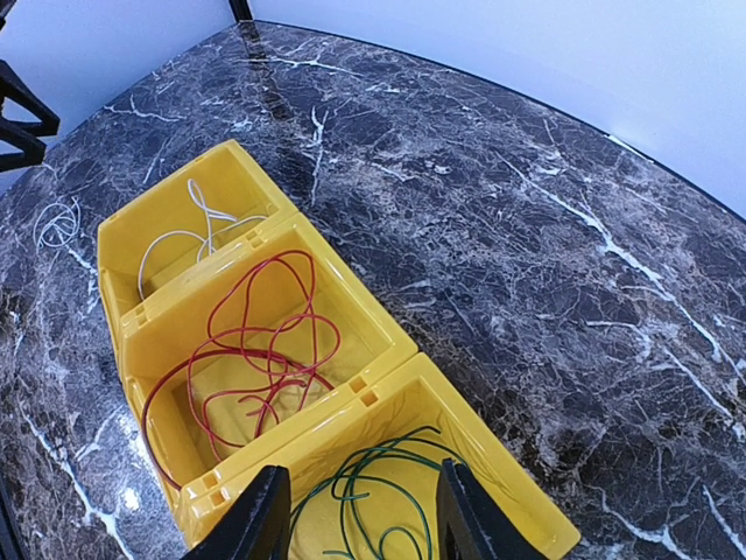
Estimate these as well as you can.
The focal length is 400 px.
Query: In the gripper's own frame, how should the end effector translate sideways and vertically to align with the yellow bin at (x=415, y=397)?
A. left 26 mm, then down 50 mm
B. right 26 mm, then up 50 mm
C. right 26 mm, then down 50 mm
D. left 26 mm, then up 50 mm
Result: C
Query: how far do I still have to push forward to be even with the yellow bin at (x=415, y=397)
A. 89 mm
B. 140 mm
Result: A
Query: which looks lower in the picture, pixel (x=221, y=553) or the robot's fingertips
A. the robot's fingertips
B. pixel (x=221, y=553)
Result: B
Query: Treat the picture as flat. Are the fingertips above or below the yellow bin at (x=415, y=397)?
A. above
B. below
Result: B
